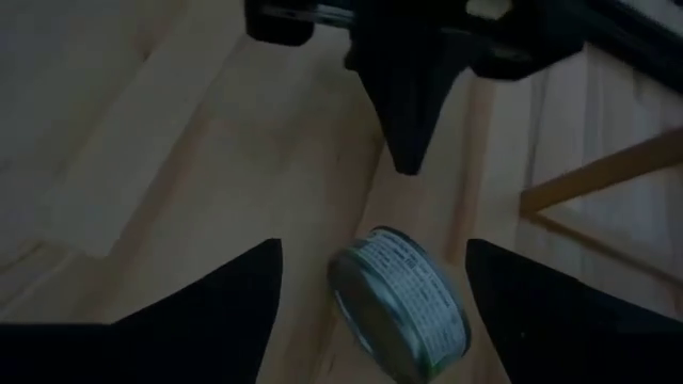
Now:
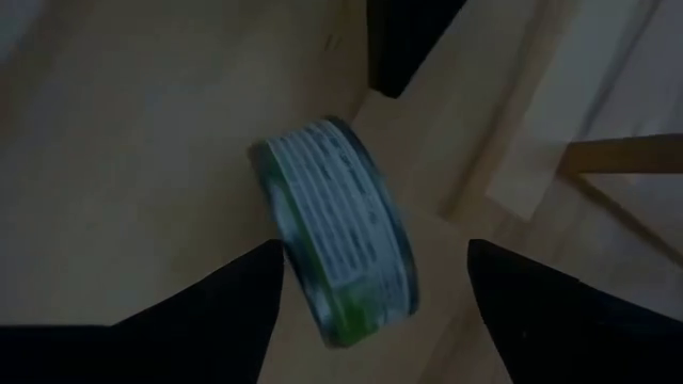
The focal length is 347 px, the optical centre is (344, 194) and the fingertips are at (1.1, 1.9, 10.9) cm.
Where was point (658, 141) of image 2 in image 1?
[587, 168]
